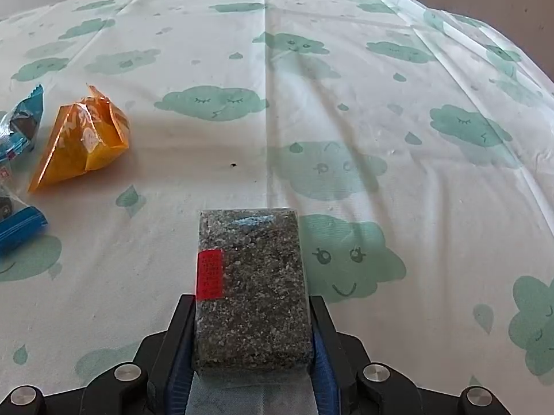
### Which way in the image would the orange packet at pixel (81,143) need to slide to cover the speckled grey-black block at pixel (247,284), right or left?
Right

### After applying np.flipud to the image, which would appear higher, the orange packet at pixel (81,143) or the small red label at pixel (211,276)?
The small red label

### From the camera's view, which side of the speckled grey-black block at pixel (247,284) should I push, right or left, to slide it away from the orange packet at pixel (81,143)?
Left

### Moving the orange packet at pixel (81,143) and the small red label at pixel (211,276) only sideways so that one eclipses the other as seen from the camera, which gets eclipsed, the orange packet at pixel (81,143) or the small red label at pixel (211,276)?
The orange packet

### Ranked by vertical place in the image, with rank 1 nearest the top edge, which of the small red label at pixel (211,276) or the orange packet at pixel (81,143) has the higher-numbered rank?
The small red label

